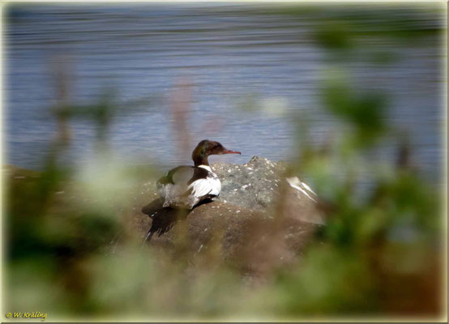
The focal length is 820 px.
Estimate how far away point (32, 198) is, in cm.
135.6
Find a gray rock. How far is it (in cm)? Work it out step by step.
Location: (267, 189)
Edge pixels: (211, 167), (322, 218)
Apparent span = √((322 - 211)² + (218 - 167)²) = 122 px
Physical span ≈ 43.9 cm
Depth = focal length · physical span / apparent span = 820 · 43.9 / 122 = 295.1 cm
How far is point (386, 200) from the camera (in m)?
1.277
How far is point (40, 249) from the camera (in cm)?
135.7
